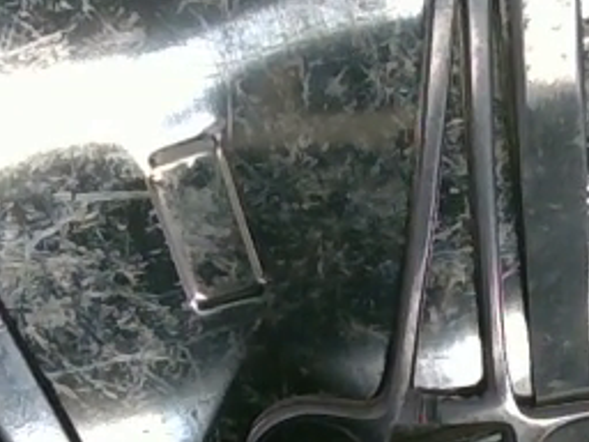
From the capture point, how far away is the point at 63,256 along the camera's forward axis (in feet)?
0.479

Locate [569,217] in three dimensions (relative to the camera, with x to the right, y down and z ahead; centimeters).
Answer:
(4.3, -0.1, 14.0)

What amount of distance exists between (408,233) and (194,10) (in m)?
0.046

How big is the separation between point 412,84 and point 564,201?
30 mm

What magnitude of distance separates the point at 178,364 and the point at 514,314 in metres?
0.056

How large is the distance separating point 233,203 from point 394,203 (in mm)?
25

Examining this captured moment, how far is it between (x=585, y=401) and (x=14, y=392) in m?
0.095

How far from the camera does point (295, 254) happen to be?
14.4 centimetres

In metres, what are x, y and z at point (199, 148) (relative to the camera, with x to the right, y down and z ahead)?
(-0.014, -0.011, 0.142)

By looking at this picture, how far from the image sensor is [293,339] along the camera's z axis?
14.6 centimetres

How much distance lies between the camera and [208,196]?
0.469ft

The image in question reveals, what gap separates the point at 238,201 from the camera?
0.143 meters

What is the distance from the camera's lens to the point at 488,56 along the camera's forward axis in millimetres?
138

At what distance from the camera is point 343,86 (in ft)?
0.458

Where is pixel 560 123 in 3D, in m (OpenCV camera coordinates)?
(0.041, -0.015, 0.138)

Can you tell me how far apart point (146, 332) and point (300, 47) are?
0.168 ft

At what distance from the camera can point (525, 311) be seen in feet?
0.471

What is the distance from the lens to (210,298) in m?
0.146
